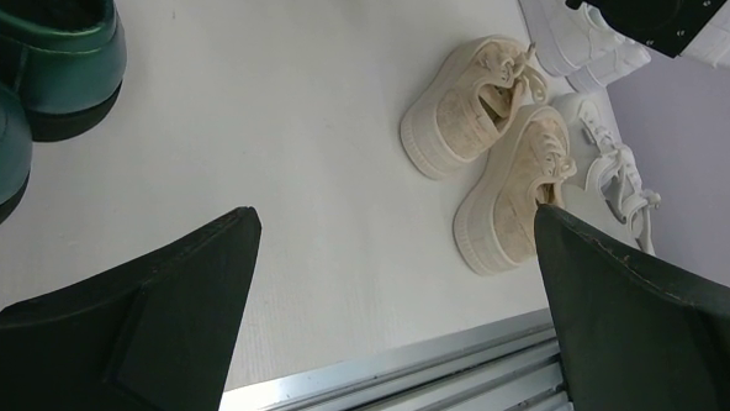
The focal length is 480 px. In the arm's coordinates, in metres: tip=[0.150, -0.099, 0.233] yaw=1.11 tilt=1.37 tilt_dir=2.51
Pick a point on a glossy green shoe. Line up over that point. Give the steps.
Glossy green shoe: pixel (11, 142)
Where the gripper would land: (172, 301)
Offset right in the image ≈ -0.103 m
Offset up in the image ≈ 0.048 m
Image right, in the arm's axes = (cos(yaw), sin(yaw)) = (cos(1.11), sin(1.11)) = (0.445, 0.896)
Image up, in the arm's axes = (-sin(yaw), cos(yaw)) = (-0.896, 0.445)
Move = offset right · image right + offset up · image up = -0.103 · (0.445, 0.896) + 0.048 · (-0.896, 0.445) = (-0.089, -0.071) m
New position = tip + move = (0.150, -0.099) + (-0.089, -0.071) = (0.061, -0.170) m
Distance to move = √((-0.089)² + (-0.071)²) = 0.114 m
Already lined up (within 0.02 m)? 0.114 ≥ 0.02, so no
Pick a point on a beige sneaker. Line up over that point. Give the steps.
Beige sneaker: pixel (529, 164)
Where the gripper would land: (172, 301)
Offset right in the image ≈ 0.315 m
Offset up in the image ≈ 0.164 m
Image right, in the arm's axes = (cos(yaw), sin(yaw)) = (cos(1.11), sin(1.11)) = (0.445, 0.896)
Image up, in the arm's axes = (-sin(yaw), cos(yaw)) = (-0.896, 0.445)
Move = offset right · image right + offset up · image up = 0.315 · (0.445, 0.896) + 0.164 · (-0.896, 0.445) = (-0.007, 0.355) m
New position = tip + move = (0.150, -0.099) + (-0.007, 0.355) = (0.143, 0.256) m
Distance to move = √((-0.007)² + 0.355²) = 0.355 m
Already lined up (within 0.02 m)? 0.355 ≥ 0.02, so no
